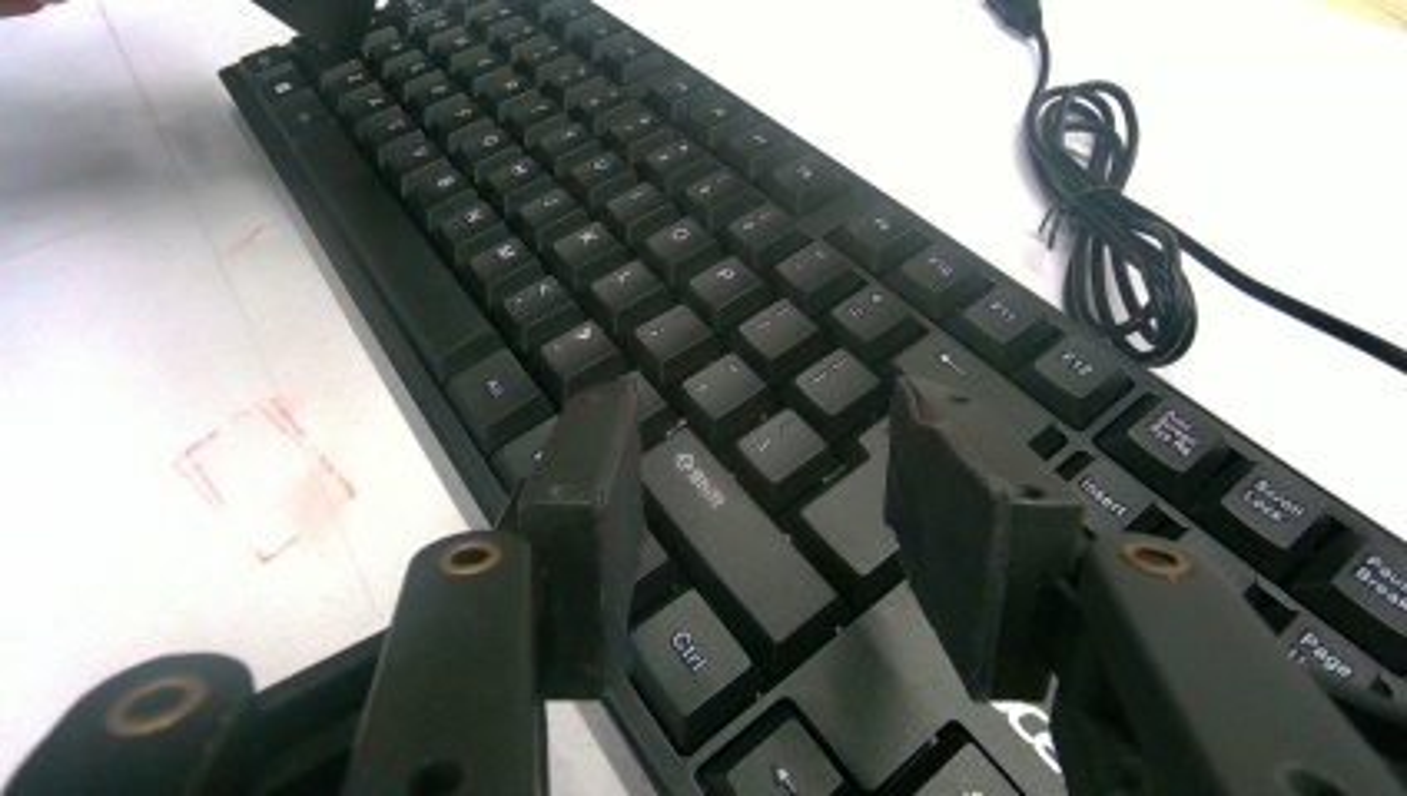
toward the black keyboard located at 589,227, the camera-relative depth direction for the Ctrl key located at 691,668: farther
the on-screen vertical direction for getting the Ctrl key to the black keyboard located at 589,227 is up
